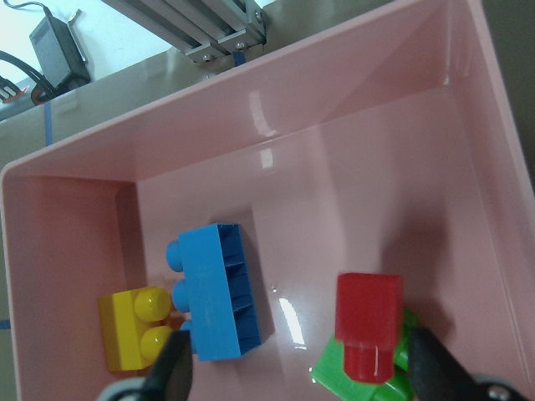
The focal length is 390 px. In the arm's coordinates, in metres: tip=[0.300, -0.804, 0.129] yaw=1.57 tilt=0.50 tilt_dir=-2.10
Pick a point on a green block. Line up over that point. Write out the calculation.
Green block: at (328, 372)
Going straight down, the gripper lands at: (337, 317)
Gap right in the picture: about -0.017 m
Gap up in the picture: about -0.039 m
Picture right, in the arm's axes = (cos(yaw), sin(yaw)) = (cos(1.57), sin(1.57)) = (0.001, 1.000)
Picture up, in the arm's axes = (-sin(yaw), cos(yaw)) = (-1.000, 0.001)
Move = gap right * picture right + gap up * picture up = -0.017 * (0.001, 1.000) + (-0.039) * (-1.000, 0.001) = (0.039, -0.017) m
New position = tip + move = (0.300, -0.804) + (0.039, -0.017) = (0.339, -0.821) m
Distance to move = sqrt(0.039^2 + (-0.017)^2) = 0.043 m
Lined up before the move (within 0.02 m)? 0.043 >= 0.02, so no
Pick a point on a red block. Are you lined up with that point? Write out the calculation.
Red block: at (369, 298)
Going straight down, the gripper lands at: (337, 317)
Gap right in the picture: about 0.018 m
Gap up in the picture: about 0.011 m
Picture right, in the arm's axes = (cos(yaw), sin(yaw)) = (cos(1.57), sin(1.57)) = (0.001, 1.000)
Picture up, in the arm's axes = (-sin(yaw), cos(yaw)) = (-1.000, 0.001)
Move = gap right * picture right + gap up * picture up = 0.018 * (0.001, 1.000) + 0.011 * (-1.000, 0.001) = (-0.011, 0.018) m
New position = tip + move = (0.300, -0.804) + (-0.011, 0.018) = (0.289, -0.786) m
Distance to move = sqrt((-0.011)^2 + 0.018^2) = 0.021 m
Lined up (within 0.02 m)? 0.021 >= 0.02, so no
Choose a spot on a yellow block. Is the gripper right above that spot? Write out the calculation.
Yellow block: at (130, 312)
Going straight down, the gripper lands at: (337, 317)
Gap right in the picture: about -0.182 m
Gap up in the picture: about -0.010 m
Picture right, in the arm's axes = (cos(yaw), sin(yaw)) = (cos(1.57), sin(1.57)) = (0.001, 1.000)
Picture up, in the arm's axes = (-sin(yaw), cos(yaw)) = (-1.000, 0.001)
Move = gap right * picture right + gap up * picture up = -0.182 * (0.001, 1.000) + (-0.010) * (-1.000, 0.001) = (0.010, -0.182) m
New position = tip + move = (0.300, -0.804) + (0.010, -0.182) = (0.310, -0.986) m
Distance to move = sqrt(0.010^2 + (-0.182)^2) = 0.182 m
Lined up (within 0.02 m)? 0.182 >= 0.02, so no
